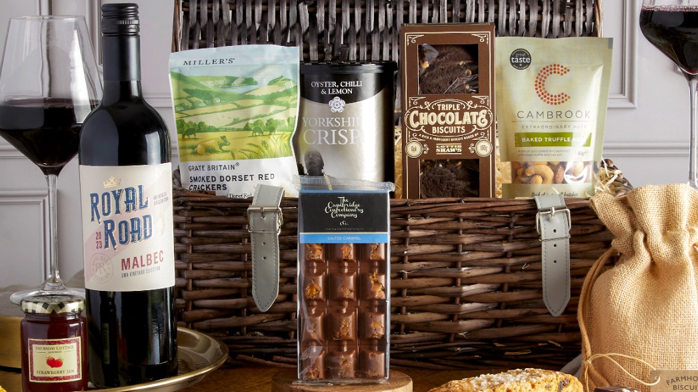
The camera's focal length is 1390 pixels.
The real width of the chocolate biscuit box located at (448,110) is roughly 3.2in.
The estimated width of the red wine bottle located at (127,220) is 2.6in.
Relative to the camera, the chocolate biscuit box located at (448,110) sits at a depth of 48.5in.
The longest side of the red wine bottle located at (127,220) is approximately 11.2in.
